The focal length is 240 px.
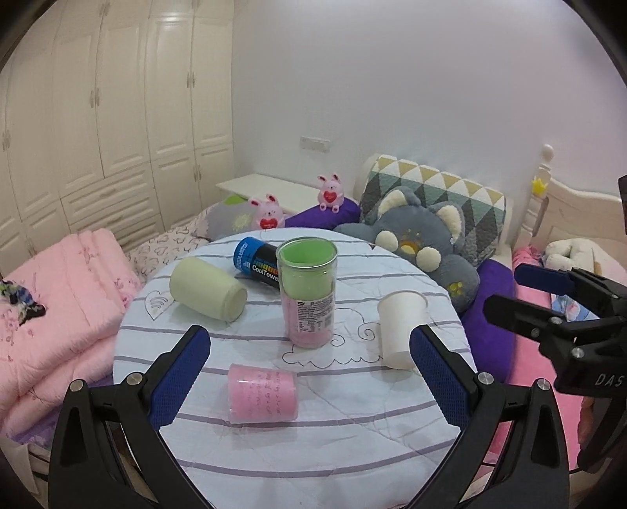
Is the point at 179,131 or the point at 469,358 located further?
the point at 179,131

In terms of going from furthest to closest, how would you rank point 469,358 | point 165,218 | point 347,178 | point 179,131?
point 165,218 → point 179,131 → point 347,178 → point 469,358

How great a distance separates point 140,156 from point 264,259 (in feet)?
5.57

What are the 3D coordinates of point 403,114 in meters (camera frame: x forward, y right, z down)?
(0.980, 0.472, -0.713)

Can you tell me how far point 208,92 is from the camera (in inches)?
59.63

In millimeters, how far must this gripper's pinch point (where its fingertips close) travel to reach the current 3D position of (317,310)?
136

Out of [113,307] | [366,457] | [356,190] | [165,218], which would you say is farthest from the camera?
[165,218]

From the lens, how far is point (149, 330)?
29.6cm

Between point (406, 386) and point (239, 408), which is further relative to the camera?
point (406, 386)

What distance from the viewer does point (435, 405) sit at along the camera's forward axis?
8.46 inches

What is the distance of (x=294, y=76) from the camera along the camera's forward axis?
4.113 ft

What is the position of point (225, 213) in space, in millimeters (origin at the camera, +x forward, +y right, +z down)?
(1290, -464, -251)

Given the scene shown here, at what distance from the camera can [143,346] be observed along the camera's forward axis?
0.27 meters

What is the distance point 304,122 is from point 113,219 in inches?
60.54

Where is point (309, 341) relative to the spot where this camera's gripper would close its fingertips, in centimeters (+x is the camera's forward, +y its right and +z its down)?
(16.1, 0.2, 7.1)

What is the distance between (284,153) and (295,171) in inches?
6.38

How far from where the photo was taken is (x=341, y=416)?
0.715 feet

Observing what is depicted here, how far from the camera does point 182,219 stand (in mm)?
1852

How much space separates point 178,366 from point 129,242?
6.487 ft

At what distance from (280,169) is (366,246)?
1.39 m

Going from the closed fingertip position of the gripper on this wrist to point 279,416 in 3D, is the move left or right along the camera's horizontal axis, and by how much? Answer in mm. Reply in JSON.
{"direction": "left", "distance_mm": 27}

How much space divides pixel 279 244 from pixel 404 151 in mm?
941

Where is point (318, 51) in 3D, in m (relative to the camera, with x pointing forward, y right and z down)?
(1.059, 0.063, -1.245)

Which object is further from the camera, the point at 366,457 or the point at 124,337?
the point at 124,337

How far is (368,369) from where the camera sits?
0.889 ft

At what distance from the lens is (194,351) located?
93 millimetres

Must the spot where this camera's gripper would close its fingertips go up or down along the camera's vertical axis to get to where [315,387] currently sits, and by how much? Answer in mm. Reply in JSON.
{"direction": "down", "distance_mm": 115}
